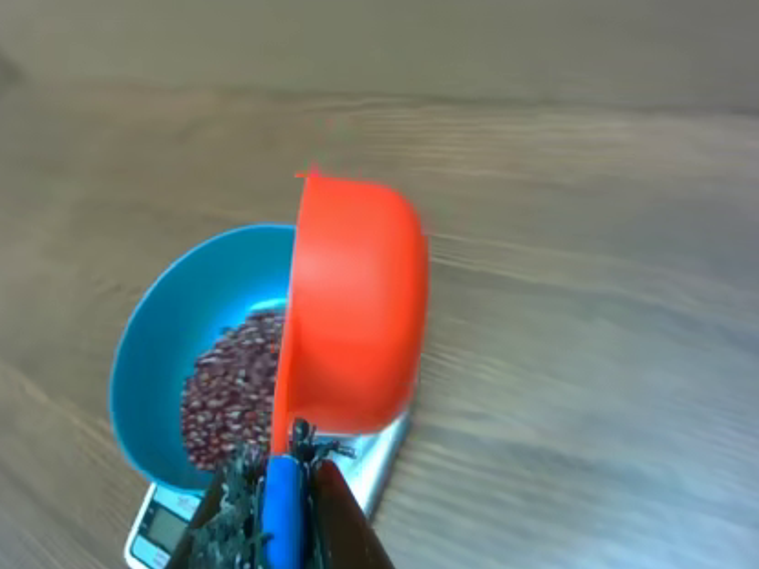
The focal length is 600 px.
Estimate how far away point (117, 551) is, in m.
0.424
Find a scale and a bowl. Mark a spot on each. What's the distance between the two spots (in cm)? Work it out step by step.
Scale: pixel (167, 507), depth ≈ 40.3 cm
Bowl: pixel (224, 282), depth ≈ 41.2 cm
Gap in the image plane ≈ 15.8 cm
Depth gap = 41.2 − 40.3 = 0.9 cm
Distance = √(gap in the image plane² + depth gap²) = √(15.8² + 0.9²) = 15.8 cm
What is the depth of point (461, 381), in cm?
38.2
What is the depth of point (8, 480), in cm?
50.7
